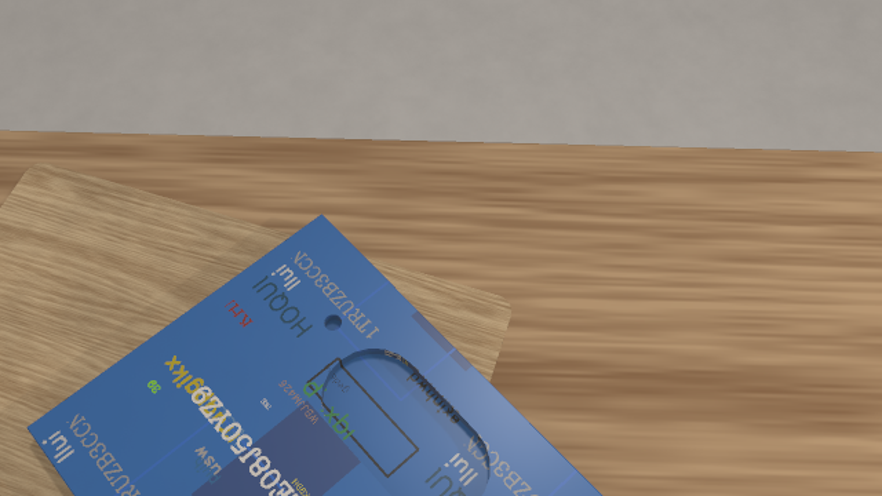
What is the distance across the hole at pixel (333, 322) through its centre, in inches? About 0.3 inches.
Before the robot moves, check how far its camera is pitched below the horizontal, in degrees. About 60°.
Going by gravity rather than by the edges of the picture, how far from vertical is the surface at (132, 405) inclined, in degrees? About 90°.
